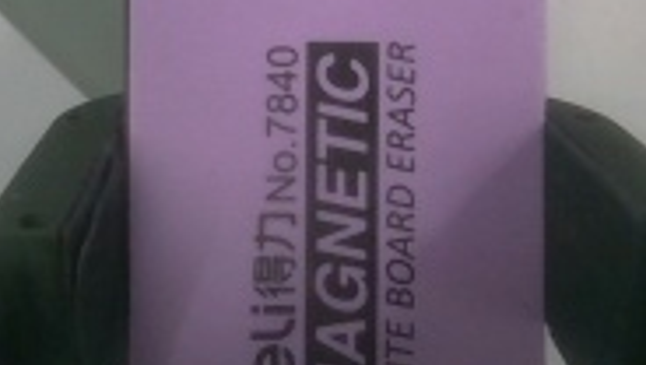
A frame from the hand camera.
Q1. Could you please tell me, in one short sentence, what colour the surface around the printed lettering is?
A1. The surface around the lettering is mostly light purple.

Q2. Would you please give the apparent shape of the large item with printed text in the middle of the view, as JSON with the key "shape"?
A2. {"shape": "rectangular"}

Q3. Please tell me the depth of the eraser at (335, 159) as seen from the camera. [mm]
A3. 82

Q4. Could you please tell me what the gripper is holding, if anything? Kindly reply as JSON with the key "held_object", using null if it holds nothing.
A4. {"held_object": "magnetic whiteboard eraser"}

